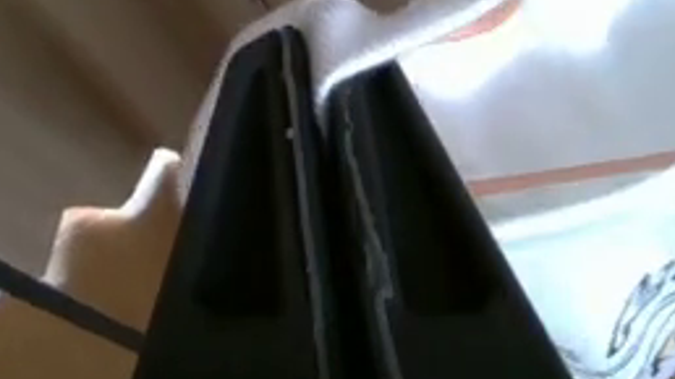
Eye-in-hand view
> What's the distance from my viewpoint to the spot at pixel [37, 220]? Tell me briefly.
The spot at pixel [37, 220] sits about 1.43 m away.
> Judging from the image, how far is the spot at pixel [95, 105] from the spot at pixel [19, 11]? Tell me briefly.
0.25 m or so.
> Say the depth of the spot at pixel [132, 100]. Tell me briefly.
It's 1.28 m away.
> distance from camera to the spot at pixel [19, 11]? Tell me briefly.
It's about 1.02 m away.
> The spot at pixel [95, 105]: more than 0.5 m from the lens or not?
Yes.
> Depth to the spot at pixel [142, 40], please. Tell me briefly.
Around 1.18 m.
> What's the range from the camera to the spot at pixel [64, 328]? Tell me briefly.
It's about 1.50 m away.
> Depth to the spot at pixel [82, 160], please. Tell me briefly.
Depth: 1.35 m.
